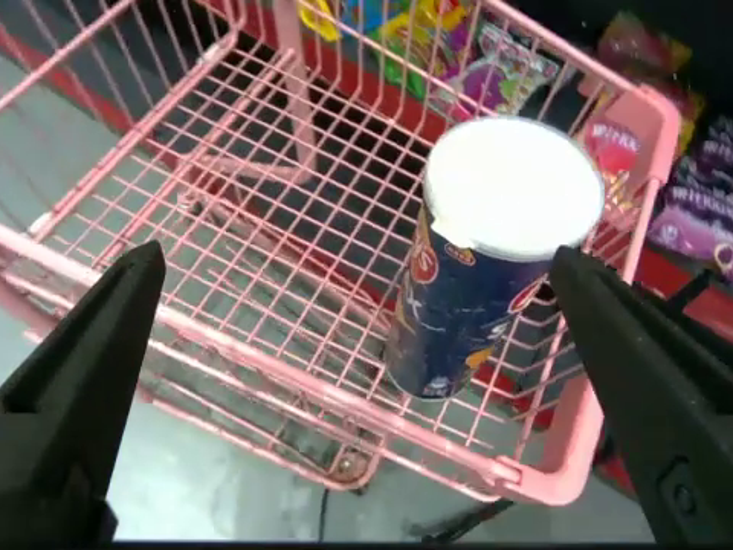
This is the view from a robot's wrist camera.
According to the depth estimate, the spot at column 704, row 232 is 607 mm from the camera.
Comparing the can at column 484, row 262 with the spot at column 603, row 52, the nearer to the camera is the can at column 484, row 262.
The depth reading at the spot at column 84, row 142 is 1087 mm.
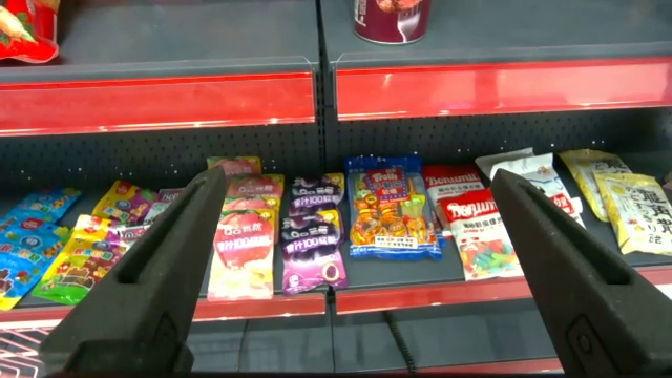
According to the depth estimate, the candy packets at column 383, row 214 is 640 mm from the camera.
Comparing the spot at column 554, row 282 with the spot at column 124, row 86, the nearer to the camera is the spot at column 554, row 282.
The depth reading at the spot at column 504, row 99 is 279 mm.
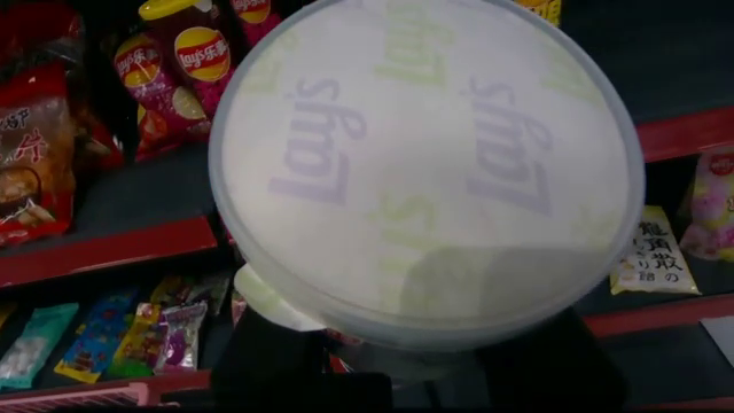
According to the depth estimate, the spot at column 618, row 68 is 428 mm from the camera.
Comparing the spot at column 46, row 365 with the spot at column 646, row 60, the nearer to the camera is the spot at column 646, row 60.
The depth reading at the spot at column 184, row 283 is 952 mm.
